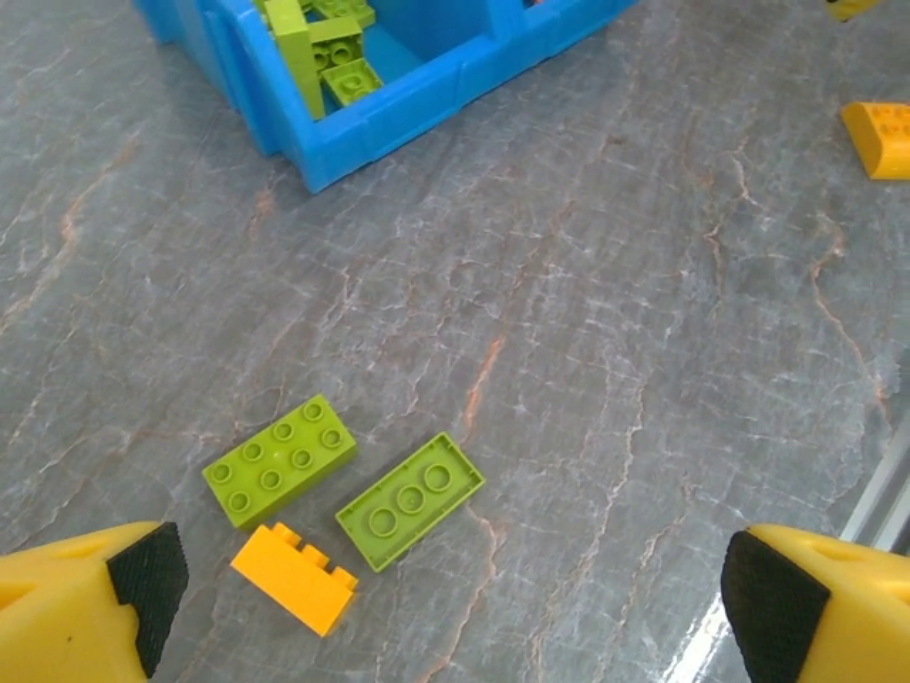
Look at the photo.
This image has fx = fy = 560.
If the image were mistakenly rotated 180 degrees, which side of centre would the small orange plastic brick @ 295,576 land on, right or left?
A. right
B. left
A. right
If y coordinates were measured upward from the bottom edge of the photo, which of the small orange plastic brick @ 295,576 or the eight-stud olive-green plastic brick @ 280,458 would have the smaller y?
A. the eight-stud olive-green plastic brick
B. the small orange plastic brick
B. the small orange plastic brick
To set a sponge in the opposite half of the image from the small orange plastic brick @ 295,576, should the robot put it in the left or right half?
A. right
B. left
A. right
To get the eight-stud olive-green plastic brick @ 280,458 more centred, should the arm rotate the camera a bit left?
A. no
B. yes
B. yes
